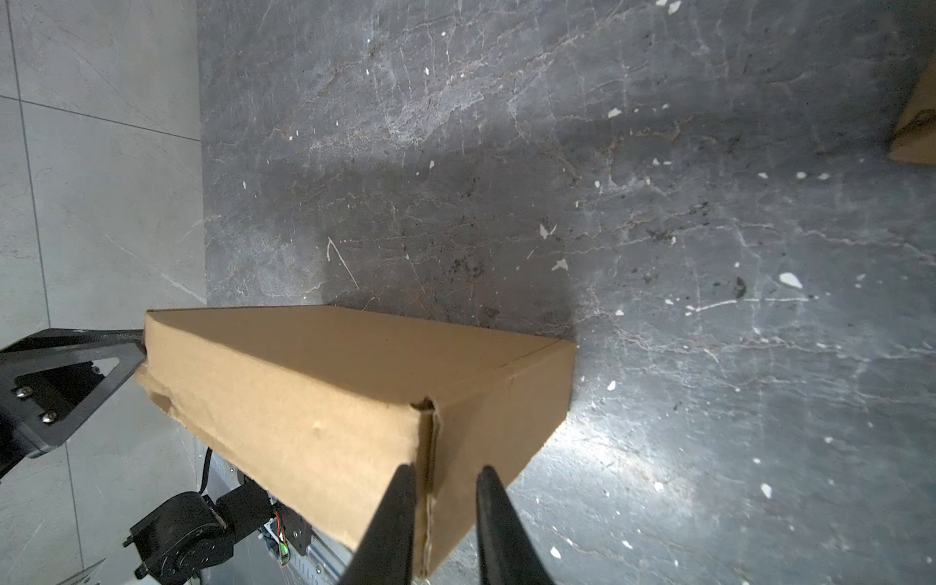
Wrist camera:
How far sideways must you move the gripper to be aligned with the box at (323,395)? Maybe 4 cm to the left.
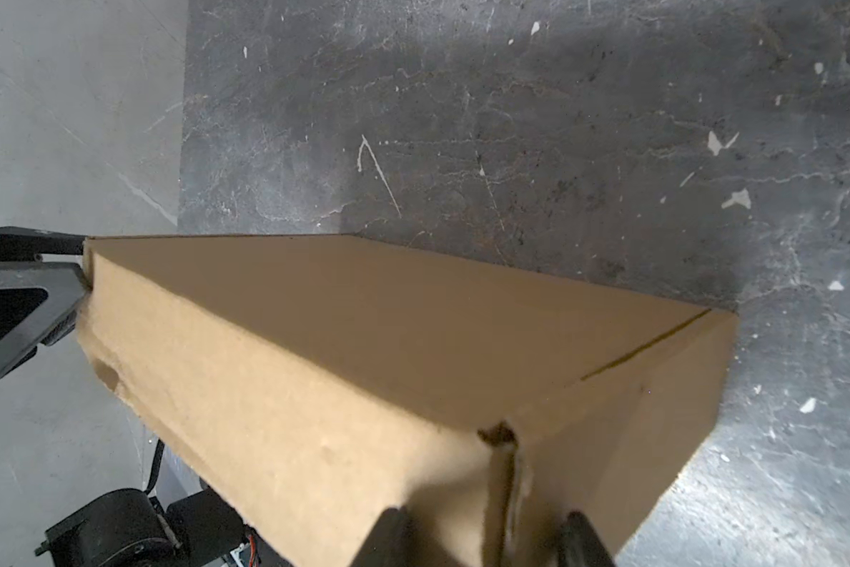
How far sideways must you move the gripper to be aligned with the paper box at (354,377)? Maybe 3 cm to the left.
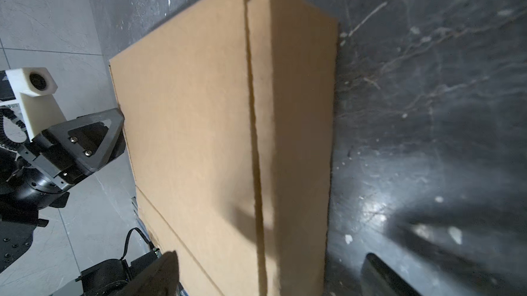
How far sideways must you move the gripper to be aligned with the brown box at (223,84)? Maybe 2 cm to the left.
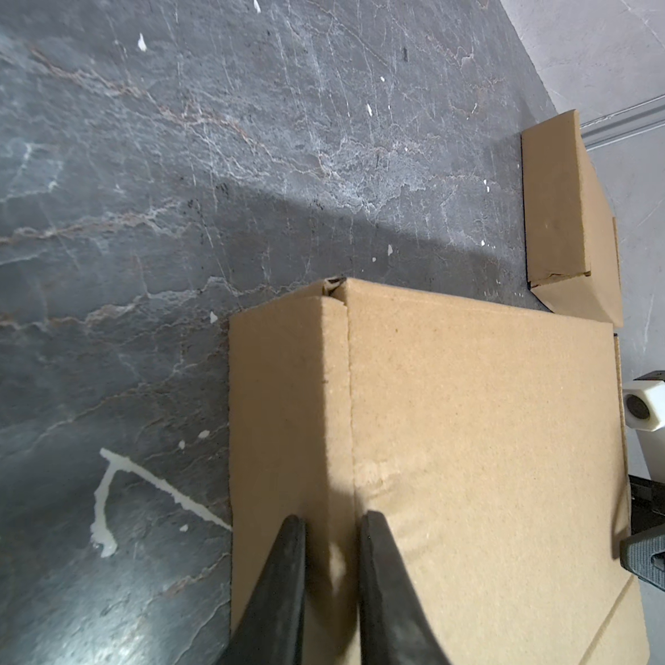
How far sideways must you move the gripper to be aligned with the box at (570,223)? Maybe 23 cm to the right.
